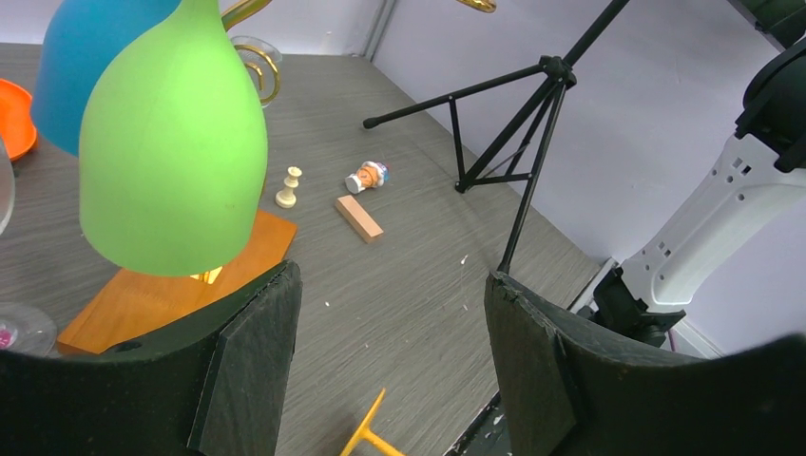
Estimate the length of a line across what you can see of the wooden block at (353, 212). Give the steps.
True span ~ 7.8 cm
Edge pixels: (340, 197), (376, 239)
Span in pixels = sqrt((376 - 340)**2 + (239 - 197)**2) = 55 px
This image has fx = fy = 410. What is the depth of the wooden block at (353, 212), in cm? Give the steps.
Distance = focal length * true span / span in pixels = 410 * 7.8 / 55 = 58.1 cm
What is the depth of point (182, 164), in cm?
16.9
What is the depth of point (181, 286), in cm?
37.0
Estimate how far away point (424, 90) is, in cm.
95.3
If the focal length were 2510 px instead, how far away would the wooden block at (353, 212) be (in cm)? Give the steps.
Distance = focal length * true span / span in pixels = 2510 * 7.8 / 55 = 356.0 cm
